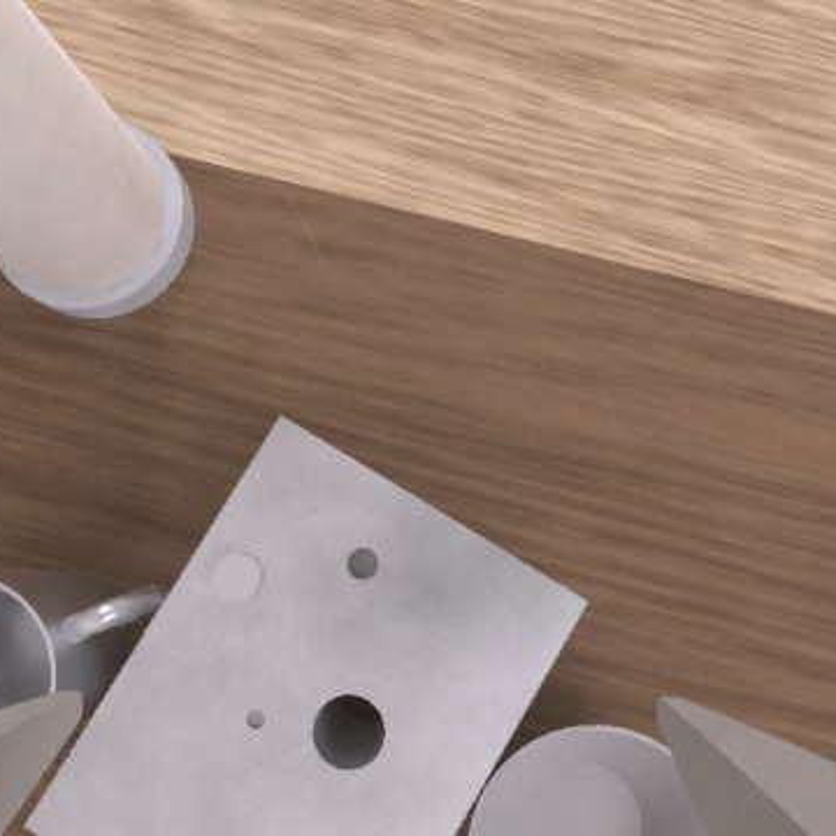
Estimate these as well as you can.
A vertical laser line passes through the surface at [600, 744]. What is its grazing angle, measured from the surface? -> 31°
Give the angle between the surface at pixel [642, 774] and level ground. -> 57°
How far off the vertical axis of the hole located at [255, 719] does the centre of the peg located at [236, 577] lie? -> 5.0cm
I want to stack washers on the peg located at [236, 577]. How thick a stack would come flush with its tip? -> 0.7cm
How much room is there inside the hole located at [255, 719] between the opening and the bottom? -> 0.4cm
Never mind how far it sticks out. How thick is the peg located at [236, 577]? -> 1.7cm
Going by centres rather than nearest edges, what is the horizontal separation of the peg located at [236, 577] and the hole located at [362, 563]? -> 4.3cm
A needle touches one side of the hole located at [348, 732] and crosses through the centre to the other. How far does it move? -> 2.5cm
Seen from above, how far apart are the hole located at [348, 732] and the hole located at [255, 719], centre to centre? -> 3.3cm
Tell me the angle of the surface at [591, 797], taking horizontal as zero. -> 0°
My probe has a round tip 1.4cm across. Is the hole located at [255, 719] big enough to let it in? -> no
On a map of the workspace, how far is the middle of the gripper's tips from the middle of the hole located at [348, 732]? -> 4.5cm
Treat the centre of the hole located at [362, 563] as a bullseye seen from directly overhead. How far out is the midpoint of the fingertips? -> 2.2cm
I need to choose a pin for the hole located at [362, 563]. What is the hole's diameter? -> 1.1cm
